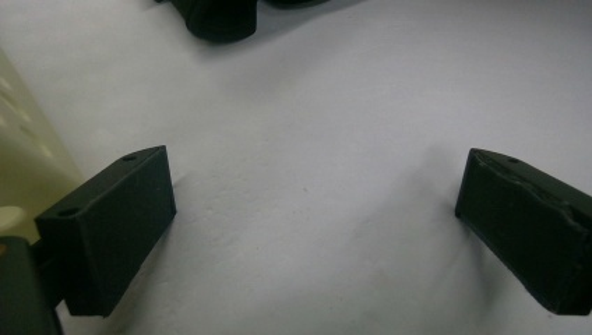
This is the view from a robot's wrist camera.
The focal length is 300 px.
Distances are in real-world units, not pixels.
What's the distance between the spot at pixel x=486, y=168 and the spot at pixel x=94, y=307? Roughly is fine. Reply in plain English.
The spot at pixel x=486, y=168 and the spot at pixel x=94, y=307 sit about 9 cm from each other.

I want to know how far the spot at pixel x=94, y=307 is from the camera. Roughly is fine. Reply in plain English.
As far as I can tell, the spot at pixel x=94, y=307 is 6 cm from the camera.

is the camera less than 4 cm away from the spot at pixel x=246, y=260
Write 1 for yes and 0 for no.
0

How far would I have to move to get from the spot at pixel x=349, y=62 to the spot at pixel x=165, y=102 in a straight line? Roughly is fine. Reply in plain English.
The distance of the spot at pixel x=349, y=62 from the spot at pixel x=165, y=102 is about 7 cm.

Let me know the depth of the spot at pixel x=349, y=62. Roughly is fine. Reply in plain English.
From the lens, the spot at pixel x=349, y=62 is about 12 cm away.

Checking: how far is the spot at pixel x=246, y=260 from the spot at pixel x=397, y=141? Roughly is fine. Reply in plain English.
Going straight from the spot at pixel x=246, y=260 to the spot at pixel x=397, y=141 covers 7 cm.

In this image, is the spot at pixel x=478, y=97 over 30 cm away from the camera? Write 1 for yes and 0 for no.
0

